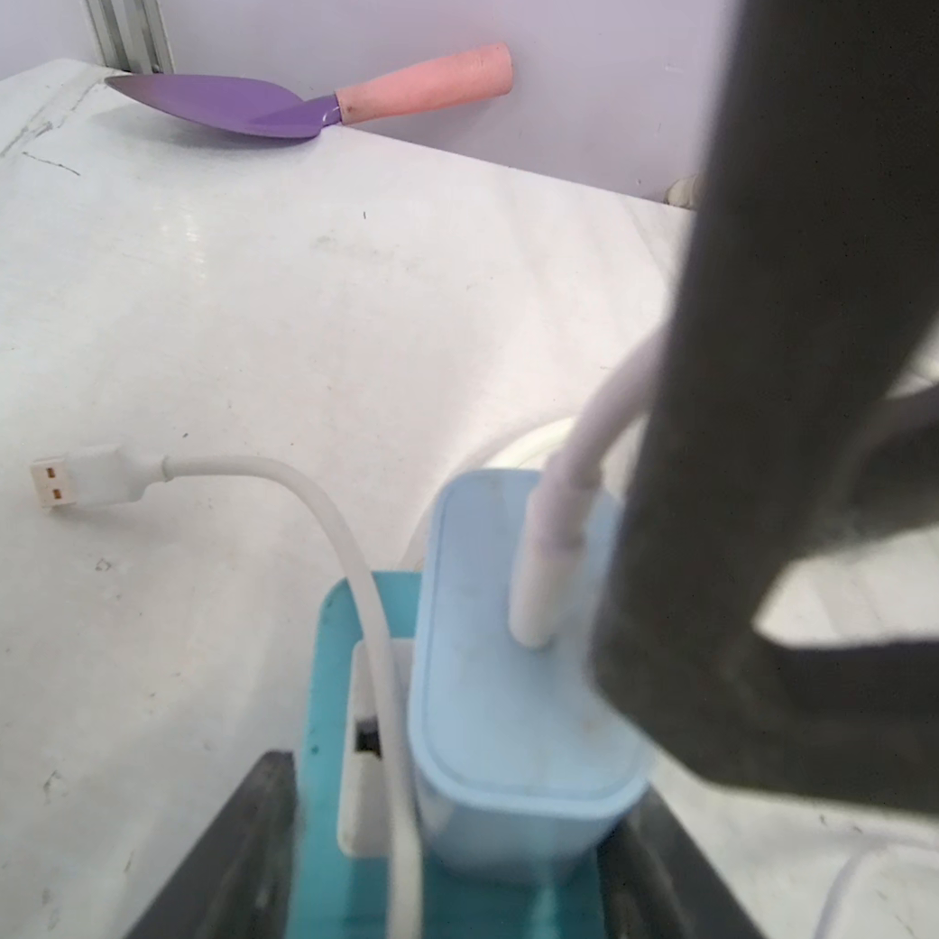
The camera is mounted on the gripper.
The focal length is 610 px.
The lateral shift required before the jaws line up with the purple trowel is 4.4 inches to the left.
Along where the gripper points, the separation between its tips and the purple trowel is 11.6 inches.
